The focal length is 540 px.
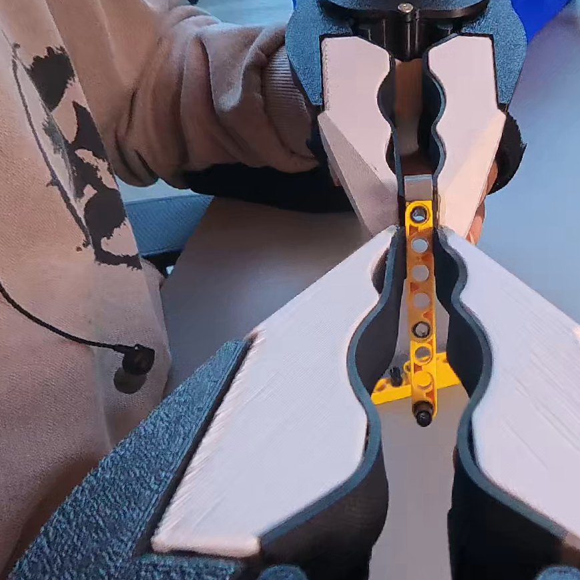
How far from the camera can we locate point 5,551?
0.215 m

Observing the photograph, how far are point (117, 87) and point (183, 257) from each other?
4.28 inches

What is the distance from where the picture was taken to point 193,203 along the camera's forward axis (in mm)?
547

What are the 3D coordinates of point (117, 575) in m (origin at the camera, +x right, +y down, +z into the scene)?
(-0.018, 0.032, 0.067)

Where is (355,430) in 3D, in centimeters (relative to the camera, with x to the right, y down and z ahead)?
(1.0, 2.0, 7.8)

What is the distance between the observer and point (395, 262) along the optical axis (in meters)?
0.120

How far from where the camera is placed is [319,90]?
19.1 centimetres

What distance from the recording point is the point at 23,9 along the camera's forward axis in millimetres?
282

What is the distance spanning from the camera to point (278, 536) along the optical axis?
66 millimetres

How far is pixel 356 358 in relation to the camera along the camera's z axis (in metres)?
0.092

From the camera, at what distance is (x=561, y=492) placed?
0.206 feet

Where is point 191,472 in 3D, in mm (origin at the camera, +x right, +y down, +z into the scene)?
(-12, 24, 77)

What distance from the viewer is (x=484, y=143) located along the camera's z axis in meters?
0.168
